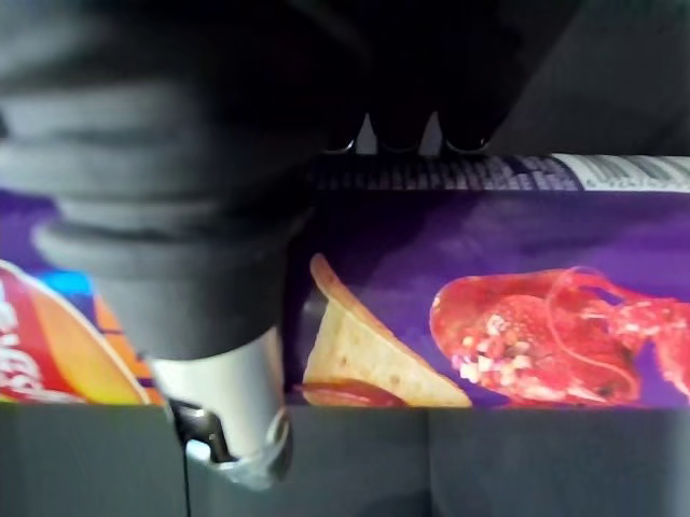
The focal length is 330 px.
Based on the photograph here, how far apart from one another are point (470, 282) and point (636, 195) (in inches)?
1.87

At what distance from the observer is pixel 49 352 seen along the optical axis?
80 millimetres

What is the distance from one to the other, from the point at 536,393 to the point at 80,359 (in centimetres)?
11.3

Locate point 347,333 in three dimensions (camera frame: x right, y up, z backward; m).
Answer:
(0.003, -0.015, -0.080)

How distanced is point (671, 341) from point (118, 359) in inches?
5.27

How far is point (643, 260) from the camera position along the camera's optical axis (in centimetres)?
7.6

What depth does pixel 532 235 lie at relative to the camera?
7.7cm

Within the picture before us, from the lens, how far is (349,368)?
0.268 feet

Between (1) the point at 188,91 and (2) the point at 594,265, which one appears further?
(2) the point at 594,265

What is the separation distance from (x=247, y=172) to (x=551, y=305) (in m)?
0.074

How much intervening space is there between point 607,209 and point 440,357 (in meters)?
0.054

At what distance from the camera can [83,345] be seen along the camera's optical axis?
7.8cm

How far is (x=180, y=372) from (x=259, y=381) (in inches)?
0.61

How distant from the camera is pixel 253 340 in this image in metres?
0.064

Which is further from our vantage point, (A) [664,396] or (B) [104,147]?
(A) [664,396]

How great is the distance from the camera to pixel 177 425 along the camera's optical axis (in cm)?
7.2

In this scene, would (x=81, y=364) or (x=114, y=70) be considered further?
(x=81, y=364)

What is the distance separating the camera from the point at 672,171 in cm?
8.6

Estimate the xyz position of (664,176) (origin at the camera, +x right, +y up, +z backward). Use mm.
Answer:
(86, 25, -84)

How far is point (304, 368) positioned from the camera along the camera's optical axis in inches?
3.23

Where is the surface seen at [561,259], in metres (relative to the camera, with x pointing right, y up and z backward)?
(0.053, 0.003, -0.077)
